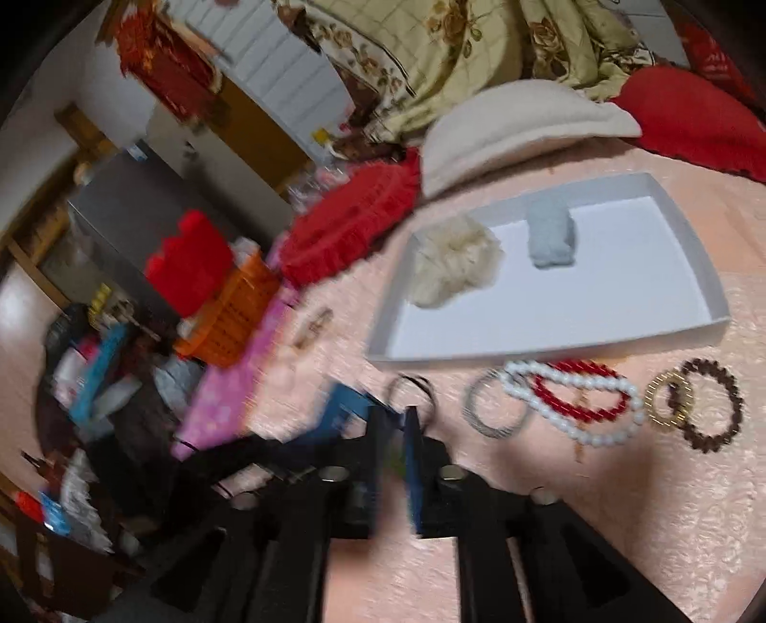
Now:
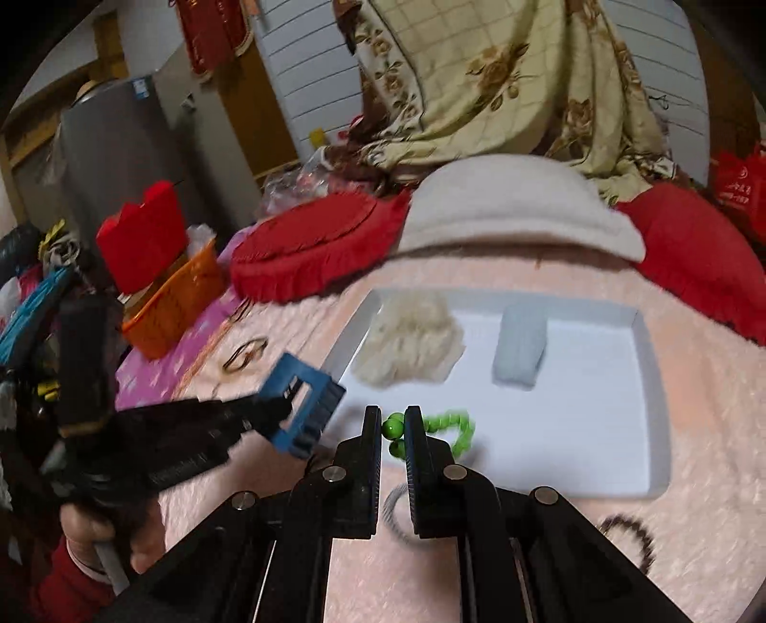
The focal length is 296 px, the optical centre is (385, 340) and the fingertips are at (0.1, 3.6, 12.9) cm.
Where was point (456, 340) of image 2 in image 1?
[493, 247]
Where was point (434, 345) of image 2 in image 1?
[475, 256]
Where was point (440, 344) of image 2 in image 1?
[480, 254]
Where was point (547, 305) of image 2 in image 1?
[565, 194]
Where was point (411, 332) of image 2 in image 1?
[450, 252]
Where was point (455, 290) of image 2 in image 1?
[480, 208]
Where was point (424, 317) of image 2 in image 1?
[459, 236]
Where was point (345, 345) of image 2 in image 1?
[400, 287]
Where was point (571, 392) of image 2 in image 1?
[610, 259]
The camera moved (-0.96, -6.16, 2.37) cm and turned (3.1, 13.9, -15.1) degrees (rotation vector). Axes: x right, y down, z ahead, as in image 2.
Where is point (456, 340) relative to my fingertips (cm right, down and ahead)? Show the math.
Match in image 1: (493, 247)
Lens distortion: too large to triangulate
Estimated depth ≈ 30.8 cm
Right of the camera ≈ 7.6 cm
Down from the camera ≈ 0.0 cm
From the fingertips = (right, down, depth) - fingertips = (7.6, 0.0, 30.8) - (0.1, 3.6, 12.9) = (7.5, -3.6, 17.9) cm
Is that point where the fingertips would close? no
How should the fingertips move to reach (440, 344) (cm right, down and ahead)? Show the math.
Match in image 1: (480, 254)
Lens distortion: too large to triangulate
Estimated depth ≈ 29.6 cm
Right of the camera = (x - centre x) · depth / focal length = (440 - 385) · 29.6 / 296 = 5.5 cm
Down from the camera = (y - centre y) · depth / focal length = (344 - 340) · 29.6 / 296 = 0.4 cm
From the fingertips = (right, down, depth) - fingertips = (5.5, 0.4, 29.6) - (0.1, 3.6, 12.9) = (5.4, -3.2, 16.7) cm
Is that point where the fingertips would close? no
